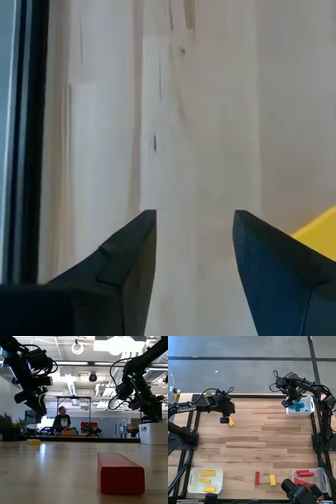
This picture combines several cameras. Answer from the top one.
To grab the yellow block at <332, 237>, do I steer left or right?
right
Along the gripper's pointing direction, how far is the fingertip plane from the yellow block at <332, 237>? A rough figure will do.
approx. 2 inches
